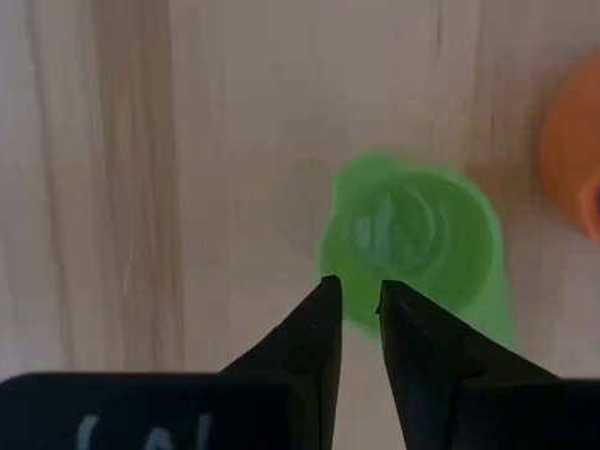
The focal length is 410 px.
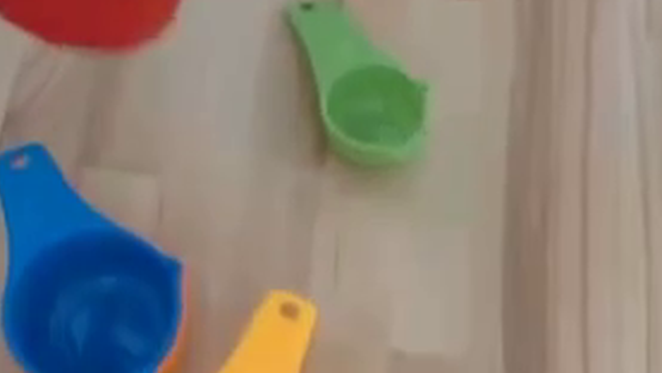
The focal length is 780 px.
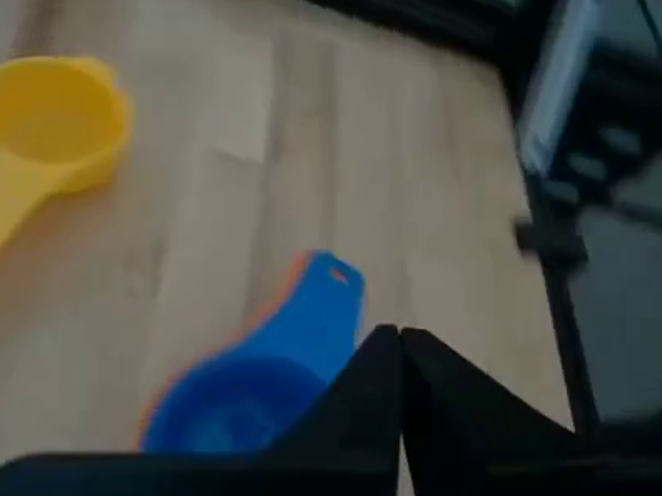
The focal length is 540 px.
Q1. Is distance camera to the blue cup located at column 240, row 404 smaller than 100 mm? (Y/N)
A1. N

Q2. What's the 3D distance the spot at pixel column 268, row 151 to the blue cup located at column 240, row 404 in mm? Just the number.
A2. 168

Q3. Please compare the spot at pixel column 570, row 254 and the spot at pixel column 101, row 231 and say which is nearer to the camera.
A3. spot at pixel column 101, row 231

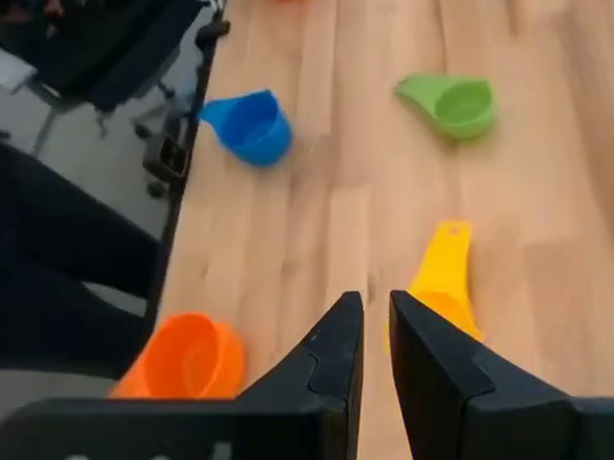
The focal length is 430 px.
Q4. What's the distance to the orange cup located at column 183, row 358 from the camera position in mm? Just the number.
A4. 428

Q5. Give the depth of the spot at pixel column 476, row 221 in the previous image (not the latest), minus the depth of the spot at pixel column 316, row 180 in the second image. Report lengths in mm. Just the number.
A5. -93

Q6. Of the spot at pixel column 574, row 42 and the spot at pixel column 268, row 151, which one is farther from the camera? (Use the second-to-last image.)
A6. spot at pixel column 574, row 42

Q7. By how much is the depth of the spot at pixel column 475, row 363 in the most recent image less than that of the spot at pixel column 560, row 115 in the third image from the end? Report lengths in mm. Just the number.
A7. 431

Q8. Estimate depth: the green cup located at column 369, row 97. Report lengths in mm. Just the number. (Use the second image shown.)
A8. 473

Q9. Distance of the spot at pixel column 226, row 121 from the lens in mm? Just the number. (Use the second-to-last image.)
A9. 337

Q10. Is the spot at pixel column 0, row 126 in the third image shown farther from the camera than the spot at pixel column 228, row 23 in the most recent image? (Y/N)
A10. N

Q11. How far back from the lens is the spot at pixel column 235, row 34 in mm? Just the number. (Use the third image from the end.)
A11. 498

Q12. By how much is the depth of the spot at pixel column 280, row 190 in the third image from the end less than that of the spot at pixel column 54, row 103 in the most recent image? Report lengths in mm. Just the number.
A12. 988

